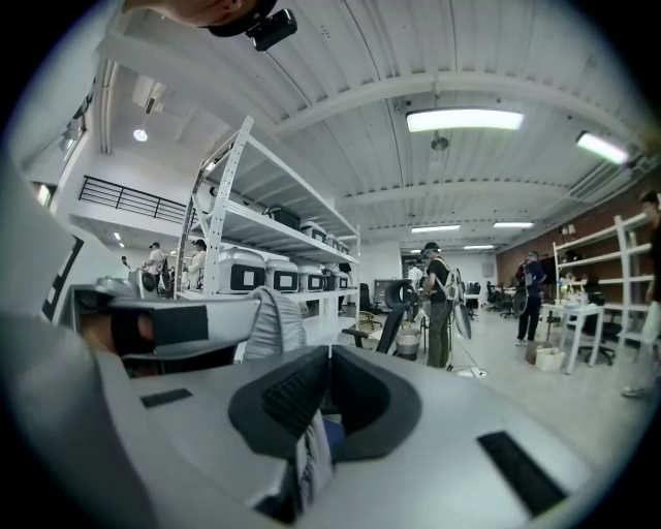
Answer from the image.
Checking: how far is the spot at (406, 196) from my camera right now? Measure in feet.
8.4
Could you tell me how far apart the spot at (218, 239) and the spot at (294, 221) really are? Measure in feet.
2.2
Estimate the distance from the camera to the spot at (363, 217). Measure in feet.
13.1
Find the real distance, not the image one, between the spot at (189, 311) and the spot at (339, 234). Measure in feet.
7.6
